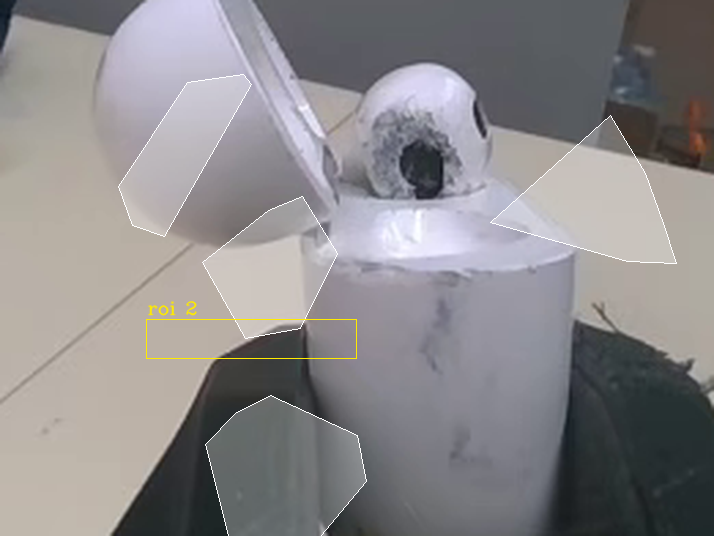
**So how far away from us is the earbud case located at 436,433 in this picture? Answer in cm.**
7.6 cm

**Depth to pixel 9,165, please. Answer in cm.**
54.2 cm

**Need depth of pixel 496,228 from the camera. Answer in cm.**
7.8 cm

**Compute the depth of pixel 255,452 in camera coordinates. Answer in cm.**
7.2 cm

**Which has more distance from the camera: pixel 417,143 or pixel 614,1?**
pixel 614,1

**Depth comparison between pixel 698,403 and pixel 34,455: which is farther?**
pixel 34,455

